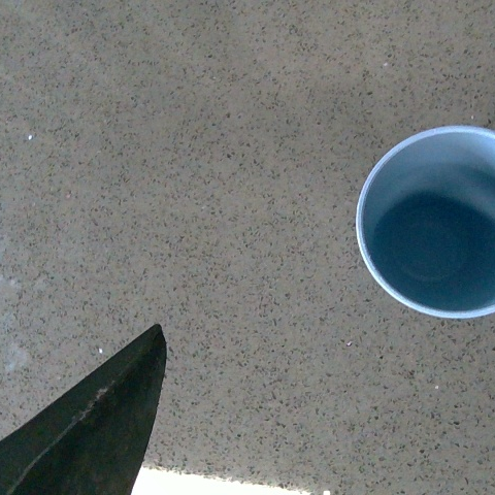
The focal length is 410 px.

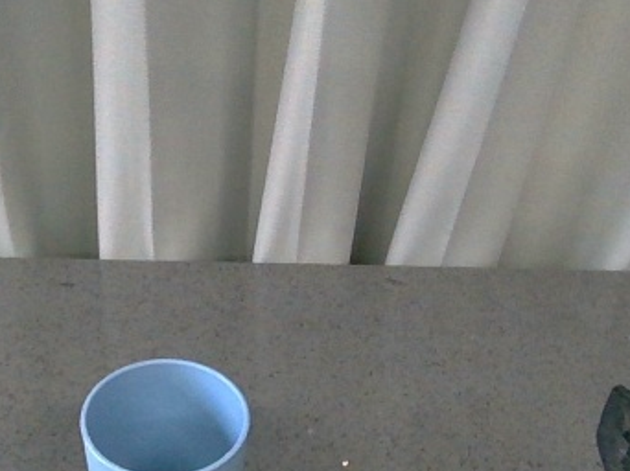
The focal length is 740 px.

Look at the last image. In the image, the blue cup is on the left.
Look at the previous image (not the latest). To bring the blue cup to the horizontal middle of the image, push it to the left.
